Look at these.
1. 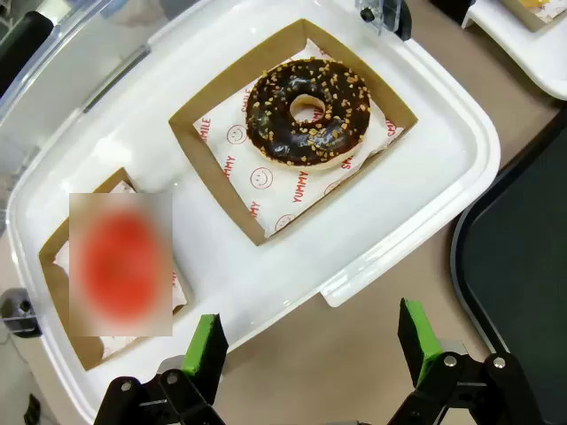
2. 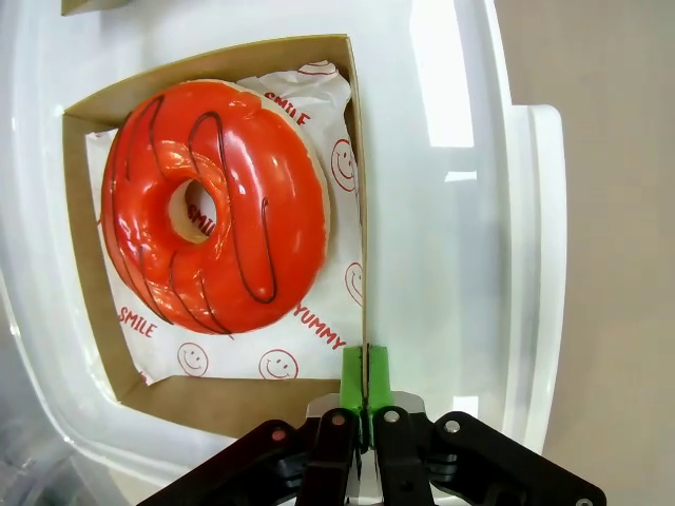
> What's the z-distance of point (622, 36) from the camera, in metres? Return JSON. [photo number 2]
{"result_m": 0.105}
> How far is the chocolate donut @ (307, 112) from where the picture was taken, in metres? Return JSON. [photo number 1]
{"result_m": 0.238}
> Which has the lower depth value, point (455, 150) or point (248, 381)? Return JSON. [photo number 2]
{"result": "point (455, 150)"}
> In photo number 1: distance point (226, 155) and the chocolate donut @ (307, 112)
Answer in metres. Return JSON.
{"result_m": 0.075}
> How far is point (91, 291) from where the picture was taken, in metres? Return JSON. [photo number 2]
{"result_m": 0.152}
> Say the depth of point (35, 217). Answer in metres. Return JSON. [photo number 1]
{"result_m": 0.308}
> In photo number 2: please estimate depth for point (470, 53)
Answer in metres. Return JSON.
{"result_m": 0.118}
